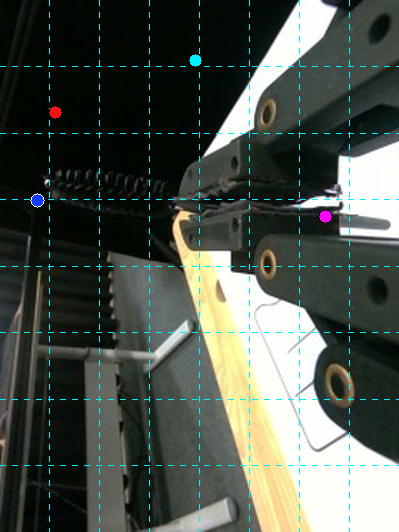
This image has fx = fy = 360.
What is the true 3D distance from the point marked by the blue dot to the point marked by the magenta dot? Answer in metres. ~1.478 meters
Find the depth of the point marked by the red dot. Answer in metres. ~1.213 meters
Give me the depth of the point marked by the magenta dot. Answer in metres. ~0.083 meters
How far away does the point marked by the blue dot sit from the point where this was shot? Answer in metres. ~1.384 meters
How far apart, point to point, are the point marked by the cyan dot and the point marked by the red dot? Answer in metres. ~0.512 meters
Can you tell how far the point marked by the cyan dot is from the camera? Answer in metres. ~1.177 meters
